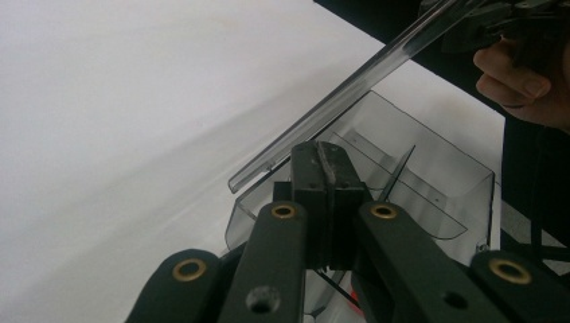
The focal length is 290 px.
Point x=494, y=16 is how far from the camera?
19.2 cm
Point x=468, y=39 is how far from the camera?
19.7 cm
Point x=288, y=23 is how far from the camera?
42.5 cm
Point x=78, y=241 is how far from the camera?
14.1 cm
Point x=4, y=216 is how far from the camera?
13.8 cm
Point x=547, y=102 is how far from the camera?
24.9 cm
